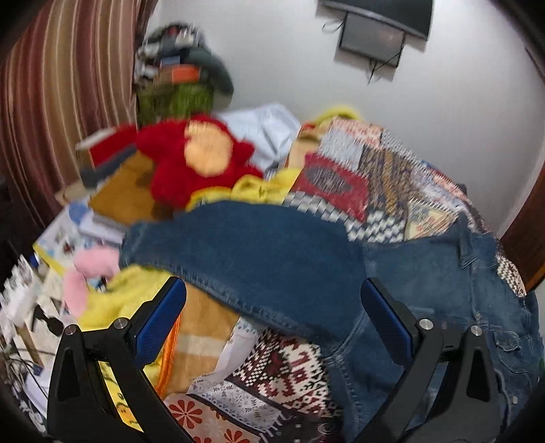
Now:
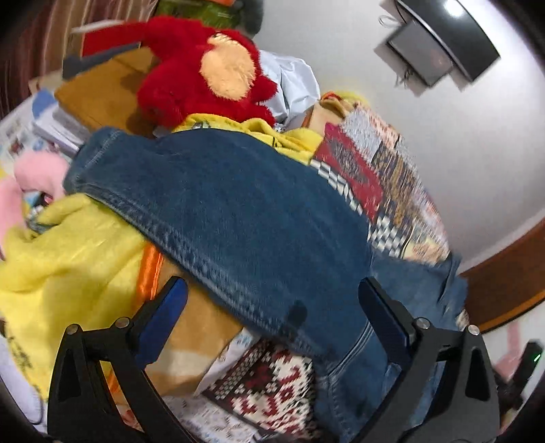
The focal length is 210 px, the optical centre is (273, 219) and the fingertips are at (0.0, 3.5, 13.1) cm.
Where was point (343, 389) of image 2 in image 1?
[351, 367]
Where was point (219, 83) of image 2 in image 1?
[204, 166]
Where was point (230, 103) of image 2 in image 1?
[217, 176]
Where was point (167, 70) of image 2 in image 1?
[163, 170]
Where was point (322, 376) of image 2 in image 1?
[327, 356]
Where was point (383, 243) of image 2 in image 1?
[381, 234]
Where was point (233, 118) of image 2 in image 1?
[224, 185]
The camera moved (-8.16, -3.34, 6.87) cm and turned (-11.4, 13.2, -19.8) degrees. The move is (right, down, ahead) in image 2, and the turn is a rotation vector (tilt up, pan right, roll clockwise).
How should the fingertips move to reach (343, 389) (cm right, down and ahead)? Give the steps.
Match in image 1: (351, 367)
Lens distortion: too large to triangulate
Estimated depth ≈ 15.0 cm
Right of the camera ≈ 7.0 cm
Down from the camera ≈ 17.0 cm
Offset = (right, down, depth) − fingertips = (7.0, 17.0, 15.0) − (0.0, 3.5, 13.1) = (7.0, 13.5, 1.9) cm
Would closing now pinch that exact spot? no
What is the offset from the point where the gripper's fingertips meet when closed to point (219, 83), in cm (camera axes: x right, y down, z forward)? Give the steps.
Match in image 1: (204, 166)
Lens distortion: too large to triangulate
Estimated depth ≈ 24.6 cm
Right of the camera ≈ -7.6 cm
Down from the camera ≈ -19.3 cm
Offset = (right, down, depth) − fingertips = (-7.6, -19.3, 24.6) − (0.0, 3.5, 13.1) = (-7.6, -22.8, 11.5) cm
Would closing now pinch that exact spot? no
